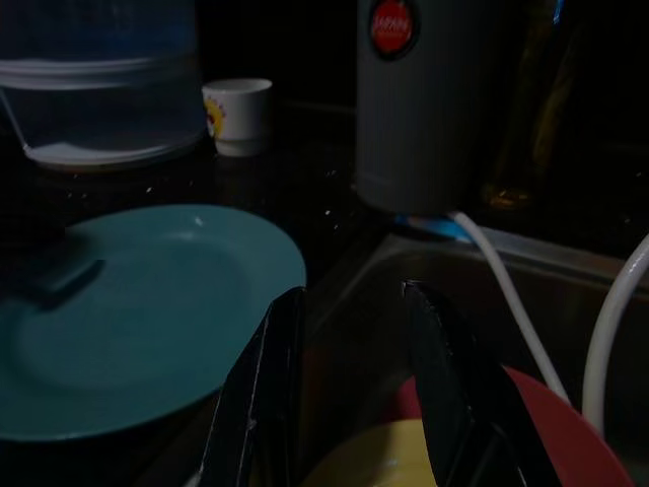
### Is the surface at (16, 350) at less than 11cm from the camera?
no

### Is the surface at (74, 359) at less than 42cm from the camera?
yes

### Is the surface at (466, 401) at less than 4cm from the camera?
no

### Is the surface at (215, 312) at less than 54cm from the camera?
yes

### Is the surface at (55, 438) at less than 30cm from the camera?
yes

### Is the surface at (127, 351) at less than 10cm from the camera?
no

